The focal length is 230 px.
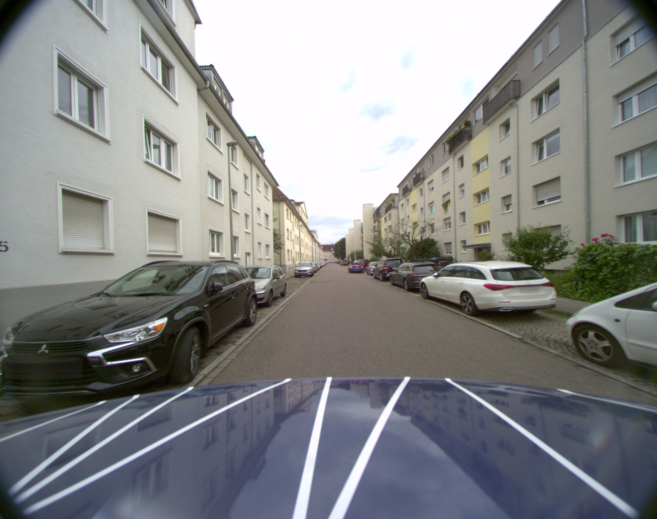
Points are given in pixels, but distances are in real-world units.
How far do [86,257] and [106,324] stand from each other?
187 inches

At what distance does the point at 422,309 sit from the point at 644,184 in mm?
10994

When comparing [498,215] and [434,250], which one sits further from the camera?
[434,250]

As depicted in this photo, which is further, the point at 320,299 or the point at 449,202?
the point at 449,202

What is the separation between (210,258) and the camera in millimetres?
11865

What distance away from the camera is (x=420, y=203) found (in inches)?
1306

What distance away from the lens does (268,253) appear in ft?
79.0

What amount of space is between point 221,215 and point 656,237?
2028 cm

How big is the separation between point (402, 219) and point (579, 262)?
117ft

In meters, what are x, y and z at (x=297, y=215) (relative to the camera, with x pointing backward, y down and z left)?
(-42.37, -8.61, 5.84)

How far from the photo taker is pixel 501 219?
17.5m

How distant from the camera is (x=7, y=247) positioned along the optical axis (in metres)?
4.40

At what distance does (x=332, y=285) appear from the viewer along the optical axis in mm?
15666

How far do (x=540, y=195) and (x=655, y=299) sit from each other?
1552cm

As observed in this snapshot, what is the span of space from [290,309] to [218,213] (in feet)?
26.5

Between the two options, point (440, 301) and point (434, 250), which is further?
point (434, 250)

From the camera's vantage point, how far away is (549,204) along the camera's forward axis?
13.9m

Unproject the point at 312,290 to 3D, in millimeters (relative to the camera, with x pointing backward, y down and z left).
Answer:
(-13459, 1654, 1006)

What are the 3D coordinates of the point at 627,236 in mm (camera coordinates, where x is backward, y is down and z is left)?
(-10484, -1144, -13538)

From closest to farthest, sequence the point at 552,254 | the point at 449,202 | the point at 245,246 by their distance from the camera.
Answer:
1. the point at 552,254
2. the point at 245,246
3. the point at 449,202

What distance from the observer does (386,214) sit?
53.7 m

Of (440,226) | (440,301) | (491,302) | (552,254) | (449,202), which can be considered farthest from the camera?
(440,226)

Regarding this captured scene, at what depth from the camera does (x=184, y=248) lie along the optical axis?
31.7 feet
